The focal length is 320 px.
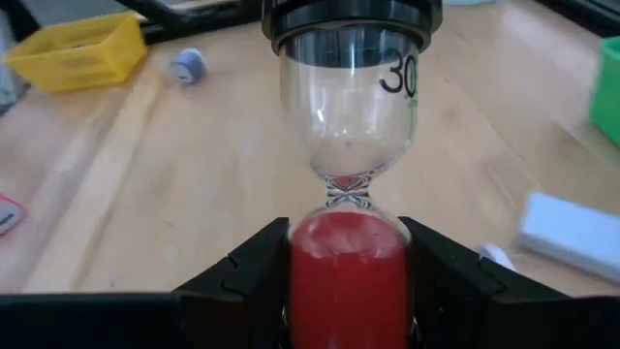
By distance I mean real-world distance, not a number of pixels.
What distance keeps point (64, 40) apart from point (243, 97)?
0.348 m

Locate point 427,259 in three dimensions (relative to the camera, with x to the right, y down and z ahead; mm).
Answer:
(29, 21, 80)

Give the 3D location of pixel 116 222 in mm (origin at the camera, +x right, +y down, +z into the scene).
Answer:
(-161, 38, 257)

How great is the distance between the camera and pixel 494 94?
11.32 inches

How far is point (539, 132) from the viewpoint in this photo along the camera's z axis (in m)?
0.247

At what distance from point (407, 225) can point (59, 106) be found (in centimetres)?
50.9

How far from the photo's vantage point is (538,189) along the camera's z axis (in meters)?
0.213

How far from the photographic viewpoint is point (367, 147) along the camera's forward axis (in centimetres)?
8.4

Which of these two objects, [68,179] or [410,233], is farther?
[68,179]

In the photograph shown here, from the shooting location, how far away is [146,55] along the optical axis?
49.3 cm

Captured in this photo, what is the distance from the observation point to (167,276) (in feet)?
0.703

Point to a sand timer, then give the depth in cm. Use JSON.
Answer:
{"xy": [350, 145], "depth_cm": 8.4}

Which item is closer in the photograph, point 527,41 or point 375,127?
point 375,127

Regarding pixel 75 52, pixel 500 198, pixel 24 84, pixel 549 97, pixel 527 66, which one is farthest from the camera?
pixel 24 84

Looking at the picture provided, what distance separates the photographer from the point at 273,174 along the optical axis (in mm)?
265

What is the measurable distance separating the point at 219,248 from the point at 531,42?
37.6 centimetres

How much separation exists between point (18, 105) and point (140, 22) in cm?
21.3

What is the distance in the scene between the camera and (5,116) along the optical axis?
1.408ft
